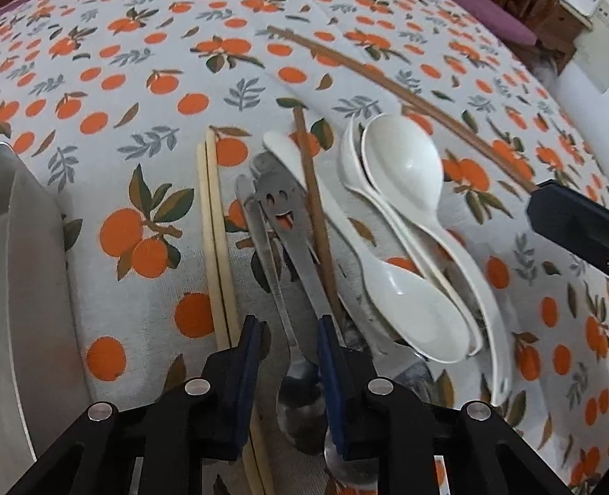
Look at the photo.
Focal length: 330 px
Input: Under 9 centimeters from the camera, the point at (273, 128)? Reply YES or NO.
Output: NO
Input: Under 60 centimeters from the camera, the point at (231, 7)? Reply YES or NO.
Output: YES
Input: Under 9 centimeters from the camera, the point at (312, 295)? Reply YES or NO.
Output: NO
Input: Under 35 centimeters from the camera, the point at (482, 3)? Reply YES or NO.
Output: NO
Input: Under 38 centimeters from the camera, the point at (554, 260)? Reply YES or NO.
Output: YES
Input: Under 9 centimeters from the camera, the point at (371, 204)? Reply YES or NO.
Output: NO
